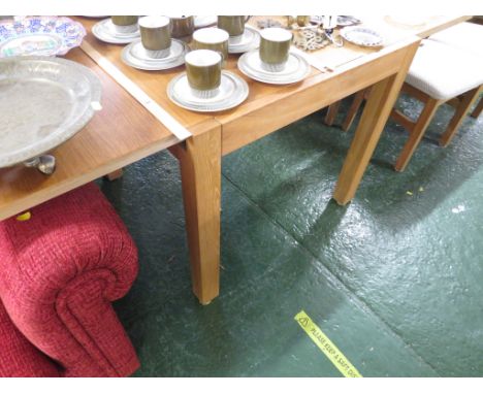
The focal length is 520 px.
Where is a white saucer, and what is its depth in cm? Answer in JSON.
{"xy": [214, 103], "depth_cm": 111.9}
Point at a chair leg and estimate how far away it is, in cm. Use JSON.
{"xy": [417, 133], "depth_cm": 193.3}
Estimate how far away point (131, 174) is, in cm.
196.4
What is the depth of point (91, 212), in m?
1.06
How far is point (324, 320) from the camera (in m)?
1.54
